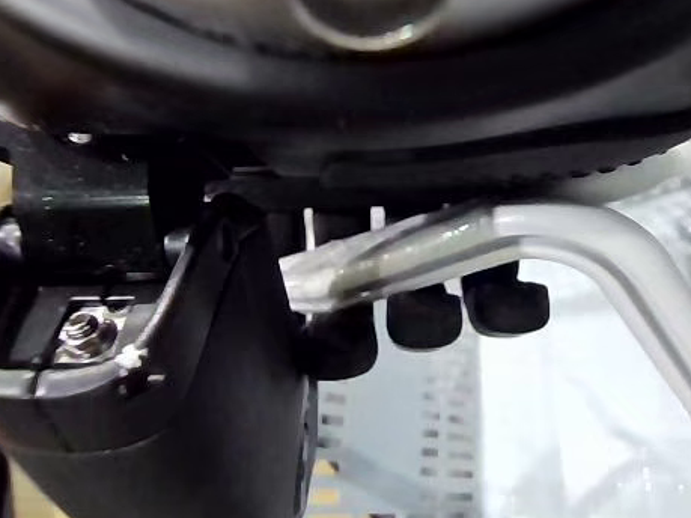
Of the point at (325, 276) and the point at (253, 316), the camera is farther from the point at (325, 276).
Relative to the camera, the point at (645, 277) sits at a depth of 8.0 cm.
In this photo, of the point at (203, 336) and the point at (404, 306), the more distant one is the point at (404, 306).
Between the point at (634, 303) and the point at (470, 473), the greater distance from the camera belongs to the point at (470, 473).
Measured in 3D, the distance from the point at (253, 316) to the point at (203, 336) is 1.3 cm.
